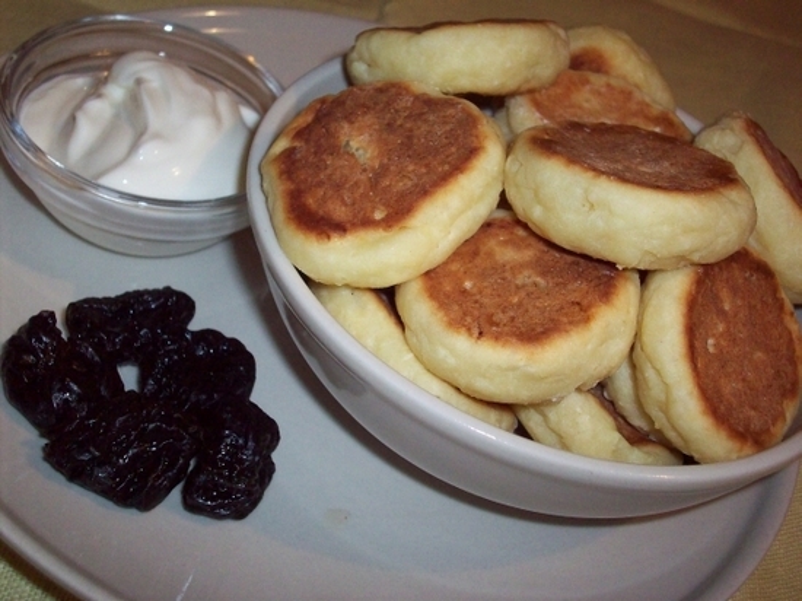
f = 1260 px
<question>Roughly how long would you say the dollop of sour cream @ (143, 127) is? [centimetres] No need to be exact.</question>
<answer>7</answer>
<question>What does the round pancake @ (627, 196) measure lengthwise? [centimetres] No need to be exact.</question>
<answer>6</answer>
<question>How far does the dollop of sour cream @ (143, 127) lie from the point of view of this shot? [centimetres] No need to be exact.</question>
<answer>36</answer>
<question>Estimate the real-world distance between the round pancake @ (627, 196) and the dollop of sour cream @ (143, 127). [centimetres] No need to be exact.</question>
<answer>15</answer>
